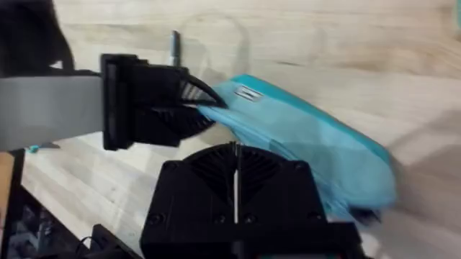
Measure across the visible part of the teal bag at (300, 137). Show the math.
Real span ≈ 22.4 cm
Edge pixels: (230, 80), (386, 206)
Span in the image = √((386 − 230)² + (206 − 80)²) = 201 px
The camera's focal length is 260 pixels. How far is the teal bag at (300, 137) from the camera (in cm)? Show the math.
Depth = focal length × real span / span in the image = 260 × 22.4 / 201 = 29.0 cm
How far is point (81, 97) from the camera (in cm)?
24.9
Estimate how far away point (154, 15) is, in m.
0.49
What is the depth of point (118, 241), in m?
0.52
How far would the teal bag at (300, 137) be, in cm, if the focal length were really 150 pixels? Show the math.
Depth = focal length × real span / span in the image = 150 × 22.4 / 201 = 16.7 cm
